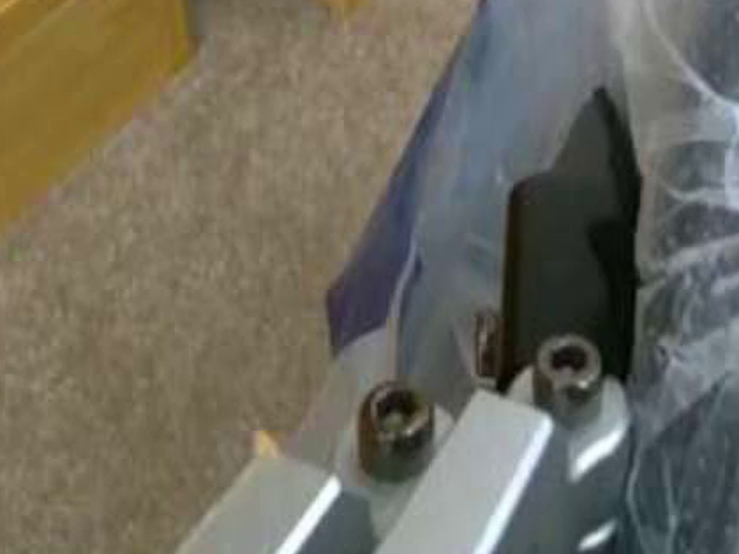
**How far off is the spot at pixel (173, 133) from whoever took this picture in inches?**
about 19.8 in

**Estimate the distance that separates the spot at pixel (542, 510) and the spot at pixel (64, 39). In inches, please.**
about 16.0 in

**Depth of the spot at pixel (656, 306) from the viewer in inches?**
about 3.9 in

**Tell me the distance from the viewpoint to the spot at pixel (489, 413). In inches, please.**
about 3.6 in

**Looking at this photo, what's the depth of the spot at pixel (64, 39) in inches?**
about 17.6 in

